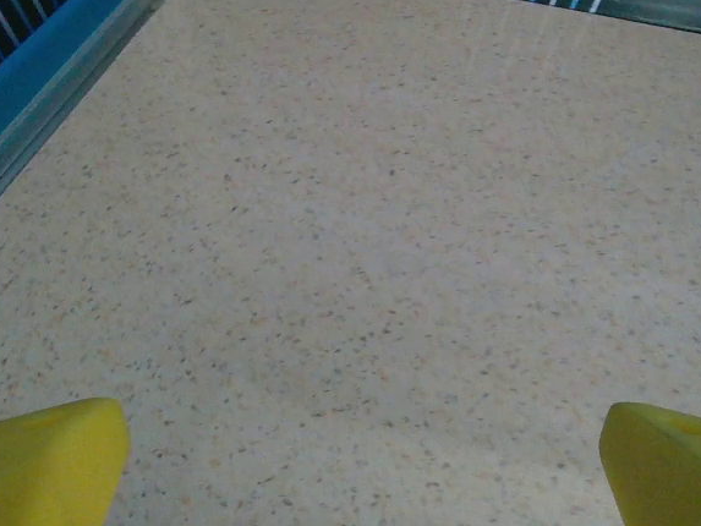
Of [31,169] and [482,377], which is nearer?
[482,377]

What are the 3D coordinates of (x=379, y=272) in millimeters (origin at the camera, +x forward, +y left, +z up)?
(268, -17, -5)

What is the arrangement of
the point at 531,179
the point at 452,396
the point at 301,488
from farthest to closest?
the point at 531,179
the point at 452,396
the point at 301,488

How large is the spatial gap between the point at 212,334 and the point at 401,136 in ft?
0.599

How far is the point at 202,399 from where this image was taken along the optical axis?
226mm

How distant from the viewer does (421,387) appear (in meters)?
0.234

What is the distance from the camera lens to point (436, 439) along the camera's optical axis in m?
0.222

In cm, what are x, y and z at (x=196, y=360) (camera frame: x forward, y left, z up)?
(23.6, 7.6, -4.8)

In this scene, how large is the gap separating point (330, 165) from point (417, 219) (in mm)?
68

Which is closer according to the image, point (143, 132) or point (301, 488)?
point (301, 488)

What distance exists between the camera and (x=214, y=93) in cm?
34.0

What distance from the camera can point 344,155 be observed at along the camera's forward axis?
313mm

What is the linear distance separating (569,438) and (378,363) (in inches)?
3.80

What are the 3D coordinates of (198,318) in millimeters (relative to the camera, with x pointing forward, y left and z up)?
(247, 78, -29)

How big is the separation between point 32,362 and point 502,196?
27.6cm

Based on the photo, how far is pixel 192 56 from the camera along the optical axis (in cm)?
36.1

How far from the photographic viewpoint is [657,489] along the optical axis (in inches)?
3.10

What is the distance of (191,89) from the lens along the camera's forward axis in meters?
0.340

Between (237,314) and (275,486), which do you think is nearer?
(275,486)

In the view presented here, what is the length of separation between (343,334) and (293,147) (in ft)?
0.449

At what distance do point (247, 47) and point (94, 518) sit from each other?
0.359m

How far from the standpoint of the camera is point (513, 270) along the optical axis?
0.273m

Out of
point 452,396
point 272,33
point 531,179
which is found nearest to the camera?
point 452,396
